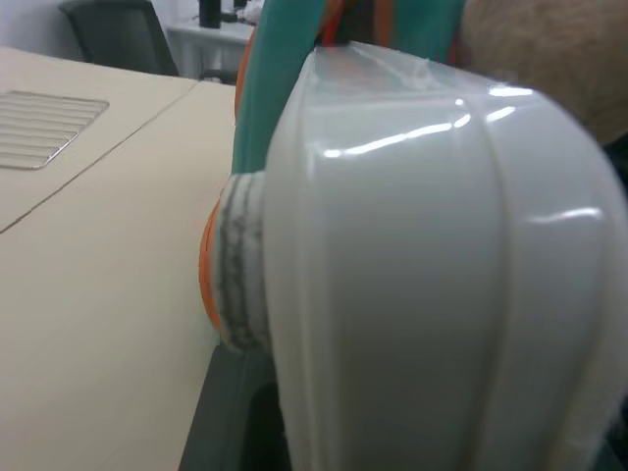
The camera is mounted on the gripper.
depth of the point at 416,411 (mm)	59
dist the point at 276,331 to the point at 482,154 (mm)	44
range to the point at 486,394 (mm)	59
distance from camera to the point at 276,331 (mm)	60
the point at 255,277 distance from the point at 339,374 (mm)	19
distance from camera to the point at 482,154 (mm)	64
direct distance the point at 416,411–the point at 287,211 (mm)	37
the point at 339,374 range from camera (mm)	57
